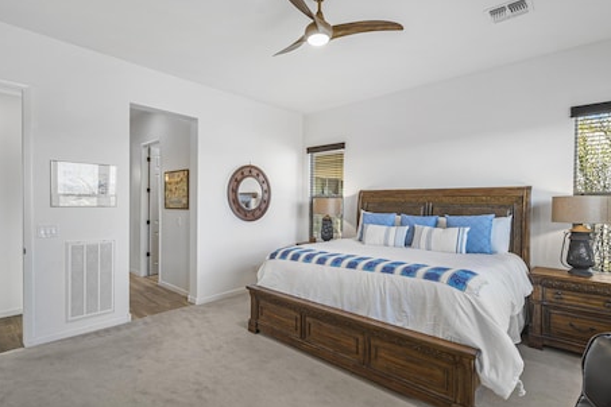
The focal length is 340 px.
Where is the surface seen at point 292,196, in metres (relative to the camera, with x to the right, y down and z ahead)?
(-0.27, -0.14, 5.84)

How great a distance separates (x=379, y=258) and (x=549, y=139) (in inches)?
92.9

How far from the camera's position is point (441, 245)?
3.77 m

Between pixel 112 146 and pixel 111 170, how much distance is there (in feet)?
0.87

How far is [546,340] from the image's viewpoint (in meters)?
3.38

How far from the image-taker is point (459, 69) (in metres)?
4.14

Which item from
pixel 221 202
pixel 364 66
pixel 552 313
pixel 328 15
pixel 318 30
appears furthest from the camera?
pixel 221 202

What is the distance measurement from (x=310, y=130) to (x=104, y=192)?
3.54 meters

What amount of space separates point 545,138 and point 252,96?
362cm

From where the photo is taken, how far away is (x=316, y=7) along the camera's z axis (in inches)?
105

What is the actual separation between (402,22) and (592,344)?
8.86ft

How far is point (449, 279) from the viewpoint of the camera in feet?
8.02

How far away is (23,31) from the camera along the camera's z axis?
9.29 ft

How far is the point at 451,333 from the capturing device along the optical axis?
2.33 metres

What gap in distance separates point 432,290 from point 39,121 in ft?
12.1

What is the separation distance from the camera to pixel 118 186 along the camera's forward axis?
11.6 ft

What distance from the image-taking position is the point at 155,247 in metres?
5.80

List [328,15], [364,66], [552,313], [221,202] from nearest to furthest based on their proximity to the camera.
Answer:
1. [328,15]
2. [552,313]
3. [364,66]
4. [221,202]

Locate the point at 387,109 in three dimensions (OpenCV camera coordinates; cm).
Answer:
(117, -138, 504)

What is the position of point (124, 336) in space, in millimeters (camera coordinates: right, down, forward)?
(-1821, 1323, 3266)

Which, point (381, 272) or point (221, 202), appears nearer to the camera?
point (381, 272)

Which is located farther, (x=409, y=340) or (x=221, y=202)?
(x=221, y=202)
